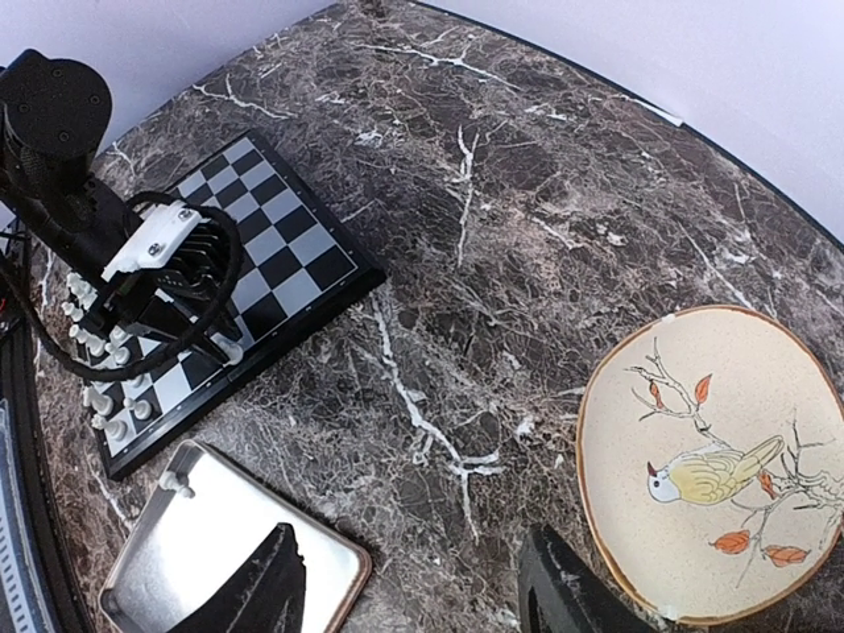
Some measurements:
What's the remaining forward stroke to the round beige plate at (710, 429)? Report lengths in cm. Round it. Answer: 12 cm
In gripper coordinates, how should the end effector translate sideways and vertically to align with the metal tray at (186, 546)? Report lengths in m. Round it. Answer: left by 0.16 m, down by 0.18 m
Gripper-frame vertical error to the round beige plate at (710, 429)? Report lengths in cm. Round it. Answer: down by 8 cm
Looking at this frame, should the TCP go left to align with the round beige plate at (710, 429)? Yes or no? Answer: no
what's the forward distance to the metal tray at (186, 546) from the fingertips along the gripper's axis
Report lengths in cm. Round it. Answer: 11 cm
